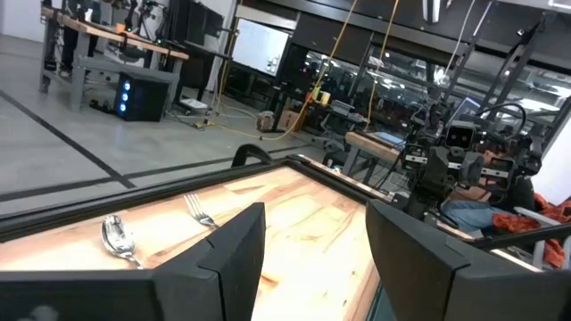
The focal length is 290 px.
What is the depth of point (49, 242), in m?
0.306
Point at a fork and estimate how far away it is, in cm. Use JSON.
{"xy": [201, 217], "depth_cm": 45.1}
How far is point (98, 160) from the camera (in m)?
2.271
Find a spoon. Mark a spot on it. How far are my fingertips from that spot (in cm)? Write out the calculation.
Where the fingertips would meet: pixel (315, 213), depth ≈ 11.0 cm
Spoon: pixel (118, 241), depth ≈ 33.5 cm
Forward = object depth − fingertip depth = 33.5 − 11.0 = 22.5 cm
Right of the fingertips ≈ -20.9 cm
Down from the fingertips ≈ 7.2 cm
Distance = √(forward² + right² + down²) = √(22.5² + (-20.9)² + 7.2²) = 31.5 cm
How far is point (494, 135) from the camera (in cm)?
59.4
